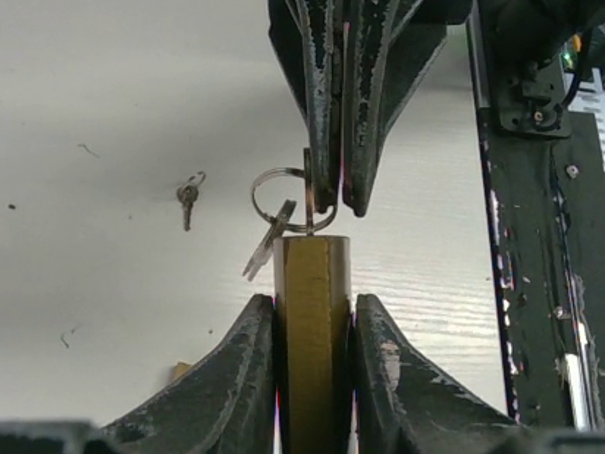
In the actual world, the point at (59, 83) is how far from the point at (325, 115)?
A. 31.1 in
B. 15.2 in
B
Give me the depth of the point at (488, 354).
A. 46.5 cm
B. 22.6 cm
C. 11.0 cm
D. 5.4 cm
A
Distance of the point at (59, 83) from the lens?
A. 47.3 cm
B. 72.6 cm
A
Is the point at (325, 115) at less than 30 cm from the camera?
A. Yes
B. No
A
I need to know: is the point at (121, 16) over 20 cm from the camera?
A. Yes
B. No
A
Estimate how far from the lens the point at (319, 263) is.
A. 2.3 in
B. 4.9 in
B
